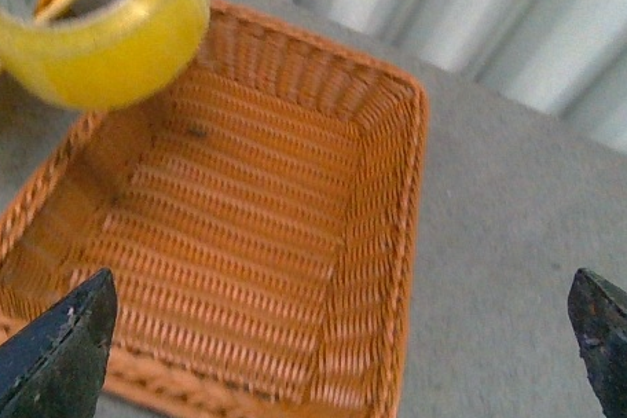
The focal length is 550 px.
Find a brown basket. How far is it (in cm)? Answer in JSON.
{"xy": [246, 201], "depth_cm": 42.0}
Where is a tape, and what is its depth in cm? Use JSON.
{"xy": [112, 57], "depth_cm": 22.5}
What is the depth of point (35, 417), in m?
0.074
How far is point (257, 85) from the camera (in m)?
0.512
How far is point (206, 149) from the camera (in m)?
0.442
